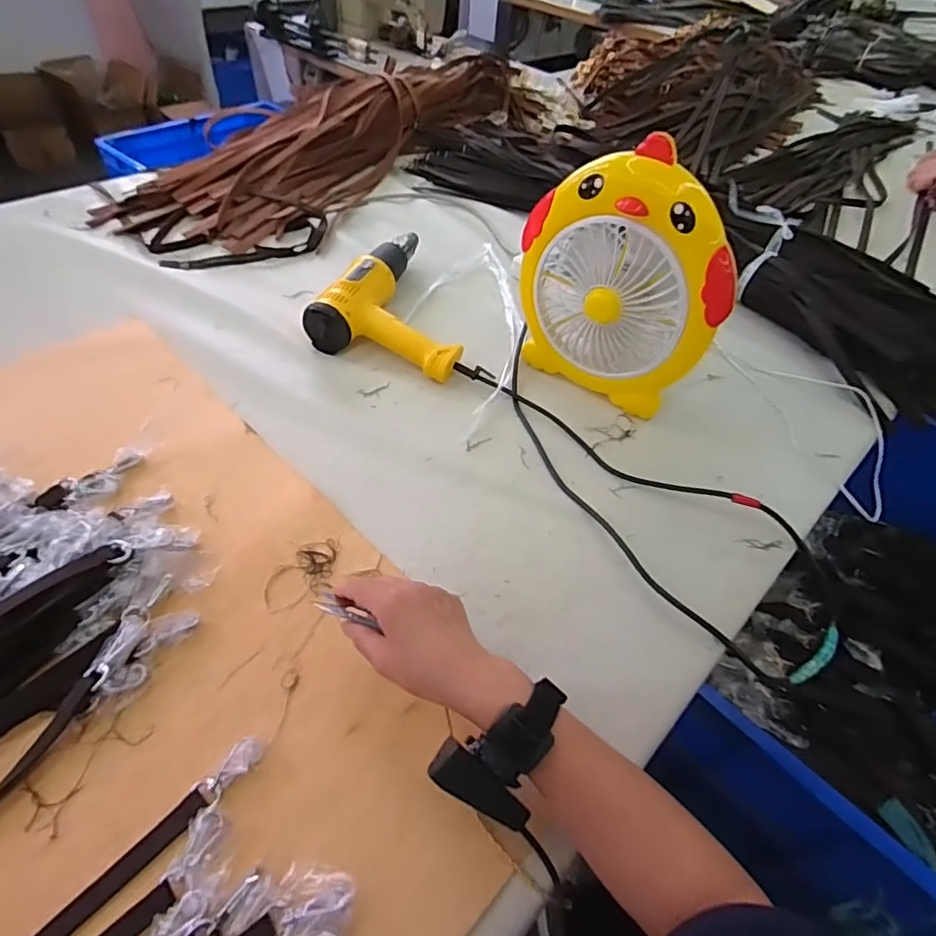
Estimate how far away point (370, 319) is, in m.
0.773
